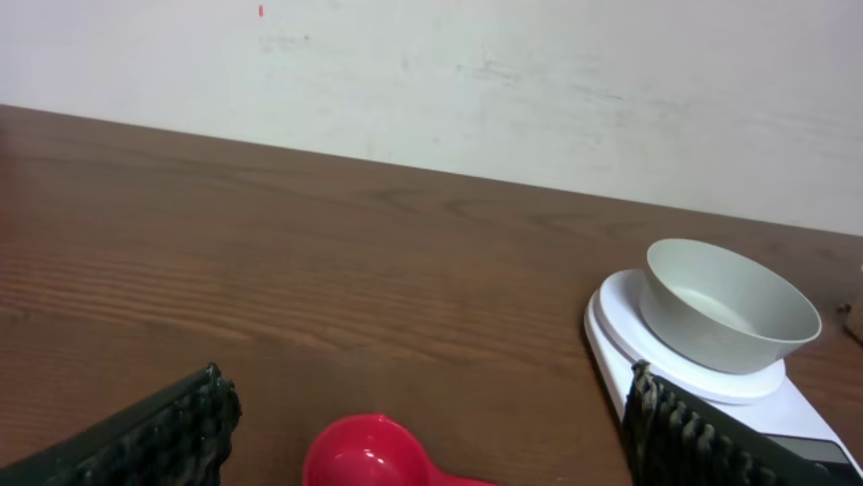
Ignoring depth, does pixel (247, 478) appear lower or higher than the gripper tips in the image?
Pixel (247, 478) is lower in the image.
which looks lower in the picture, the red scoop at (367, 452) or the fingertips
In the picture, the red scoop at (367, 452) appears lower than the fingertips.
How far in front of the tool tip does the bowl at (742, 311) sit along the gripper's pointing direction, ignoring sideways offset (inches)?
Approximately 9 in.
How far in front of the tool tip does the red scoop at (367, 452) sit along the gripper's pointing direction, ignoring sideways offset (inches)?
Approximately 4 in.
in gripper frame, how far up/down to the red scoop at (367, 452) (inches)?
Move the gripper 5 in down.
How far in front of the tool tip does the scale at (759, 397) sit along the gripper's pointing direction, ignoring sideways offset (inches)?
Approximately 6 in.
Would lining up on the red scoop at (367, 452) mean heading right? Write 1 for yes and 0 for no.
0
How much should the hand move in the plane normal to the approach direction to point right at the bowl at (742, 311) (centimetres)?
The in-plane displacement from the gripper axis to the bowl at (742, 311) amounts to 25 cm right and 14 cm down.
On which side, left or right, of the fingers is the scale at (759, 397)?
Right.
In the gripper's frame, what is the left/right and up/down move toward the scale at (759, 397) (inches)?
It's 9 in right and 6 in down in the gripper's frame.
